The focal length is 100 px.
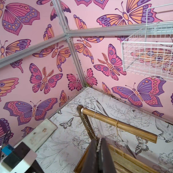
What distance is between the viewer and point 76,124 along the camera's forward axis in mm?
615

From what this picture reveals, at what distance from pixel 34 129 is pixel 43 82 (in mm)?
275

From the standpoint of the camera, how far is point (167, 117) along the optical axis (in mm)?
471

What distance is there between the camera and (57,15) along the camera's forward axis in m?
0.65

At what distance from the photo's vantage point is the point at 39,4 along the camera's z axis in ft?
1.93

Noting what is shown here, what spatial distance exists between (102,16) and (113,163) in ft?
1.74

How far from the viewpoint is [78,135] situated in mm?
553

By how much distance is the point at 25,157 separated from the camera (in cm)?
21.9

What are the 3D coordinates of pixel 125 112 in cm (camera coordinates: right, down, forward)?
(22.6, 14.0, 56.5)

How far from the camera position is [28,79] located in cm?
64.6

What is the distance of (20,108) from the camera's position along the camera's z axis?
0.66 meters

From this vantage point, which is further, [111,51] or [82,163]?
[111,51]

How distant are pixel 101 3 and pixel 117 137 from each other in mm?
569

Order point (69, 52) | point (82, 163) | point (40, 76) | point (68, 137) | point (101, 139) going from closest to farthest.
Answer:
point (101, 139) → point (82, 163) → point (68, 137) → point (40, 76) → point (69, 52)

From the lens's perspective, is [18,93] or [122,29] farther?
[18,93]

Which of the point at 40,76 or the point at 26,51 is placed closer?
the point at 26,51

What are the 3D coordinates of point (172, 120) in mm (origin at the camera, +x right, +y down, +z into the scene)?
(422, 155, 456)

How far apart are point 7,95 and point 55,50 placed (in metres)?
0.36

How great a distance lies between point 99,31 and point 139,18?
0.18m

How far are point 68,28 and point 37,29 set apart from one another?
17.9 centimetres

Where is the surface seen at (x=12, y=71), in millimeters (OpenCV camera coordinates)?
(-384, -73, 590)

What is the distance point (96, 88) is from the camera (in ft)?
2.75

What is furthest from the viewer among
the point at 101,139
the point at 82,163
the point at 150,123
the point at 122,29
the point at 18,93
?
the point at 18,93
